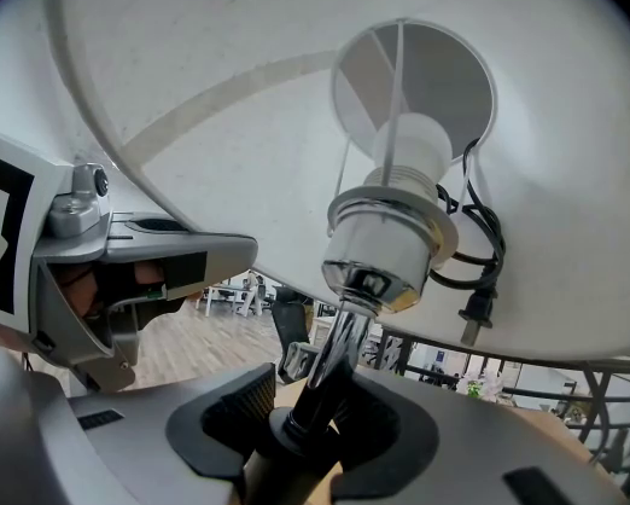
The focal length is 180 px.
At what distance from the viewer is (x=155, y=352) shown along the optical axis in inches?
63.02

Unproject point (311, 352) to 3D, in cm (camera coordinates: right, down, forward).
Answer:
(-1.5, 68.2, 114.1)

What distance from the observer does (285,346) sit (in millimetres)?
1399

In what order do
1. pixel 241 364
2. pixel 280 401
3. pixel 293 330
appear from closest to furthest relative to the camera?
pixel 280 401, pixel 293 330, pixel 241 364

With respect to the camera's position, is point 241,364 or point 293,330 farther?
point 241,364

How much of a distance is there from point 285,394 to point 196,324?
3.570 metres

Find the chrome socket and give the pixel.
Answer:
(385, 234)

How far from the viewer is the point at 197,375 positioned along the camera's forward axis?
1.495m

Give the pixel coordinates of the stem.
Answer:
(336, 342)

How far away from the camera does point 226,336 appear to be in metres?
2.931

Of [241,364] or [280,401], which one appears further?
[241,364]

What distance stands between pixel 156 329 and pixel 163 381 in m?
1.615

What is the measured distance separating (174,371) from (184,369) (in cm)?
12.6

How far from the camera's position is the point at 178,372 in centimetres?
140.2

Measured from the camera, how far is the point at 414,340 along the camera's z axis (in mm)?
985

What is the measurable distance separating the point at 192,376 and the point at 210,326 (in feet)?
6.431

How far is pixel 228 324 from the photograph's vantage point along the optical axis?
3.692 meters

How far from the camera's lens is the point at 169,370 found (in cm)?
138.0

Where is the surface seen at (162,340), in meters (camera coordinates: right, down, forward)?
(-2.246, 1.240, 1.983)
